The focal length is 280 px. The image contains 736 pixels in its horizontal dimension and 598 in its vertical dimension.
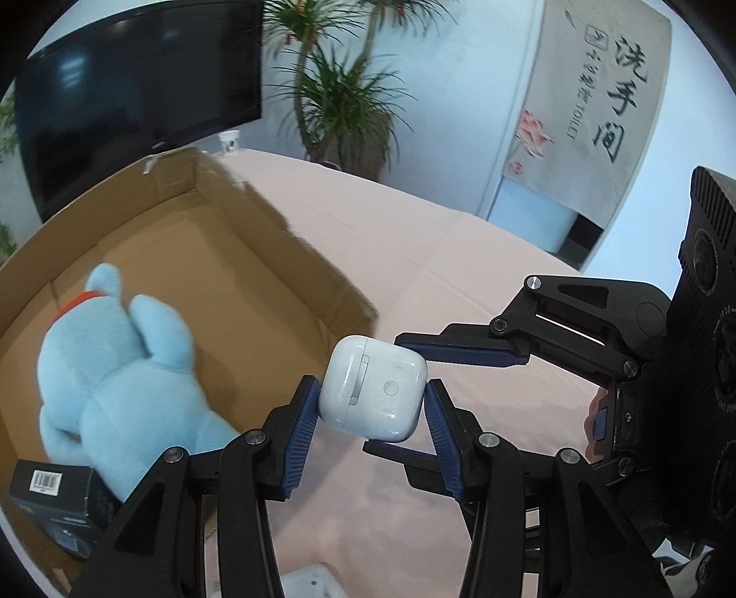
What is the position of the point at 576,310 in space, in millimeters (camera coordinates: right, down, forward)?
(103, 1, 111)

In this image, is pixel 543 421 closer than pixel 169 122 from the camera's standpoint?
Yes

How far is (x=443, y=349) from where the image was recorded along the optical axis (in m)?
0.135

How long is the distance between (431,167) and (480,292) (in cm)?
129.2

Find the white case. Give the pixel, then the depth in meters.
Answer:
(372, 390), 0.133 meters

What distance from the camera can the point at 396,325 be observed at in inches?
13.36

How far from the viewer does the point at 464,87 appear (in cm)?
103.8

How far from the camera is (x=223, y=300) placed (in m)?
0.265

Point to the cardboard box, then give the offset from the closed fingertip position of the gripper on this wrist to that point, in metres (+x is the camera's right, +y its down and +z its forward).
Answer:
[275, 239], offset (-0.092, -0.105, 0.137)

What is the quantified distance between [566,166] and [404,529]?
1.747m

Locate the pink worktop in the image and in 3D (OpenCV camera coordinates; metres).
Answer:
[413, 257], at (0.072, -0.082, 0.434)

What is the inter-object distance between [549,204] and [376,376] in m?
1.739

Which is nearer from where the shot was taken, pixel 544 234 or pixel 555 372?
pixel 555 372

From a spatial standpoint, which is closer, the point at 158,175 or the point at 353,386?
the point at 353,386

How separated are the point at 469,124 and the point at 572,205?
77.3cm

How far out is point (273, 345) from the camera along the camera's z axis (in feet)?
0.878

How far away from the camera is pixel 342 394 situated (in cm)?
13.2

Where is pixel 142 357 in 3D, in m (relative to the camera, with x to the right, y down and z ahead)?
(-0.160, 0.034, 0.151)

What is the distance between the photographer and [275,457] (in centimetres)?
7.8

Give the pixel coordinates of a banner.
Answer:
(598, 92)

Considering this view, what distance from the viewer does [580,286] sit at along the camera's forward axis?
11.5 cm
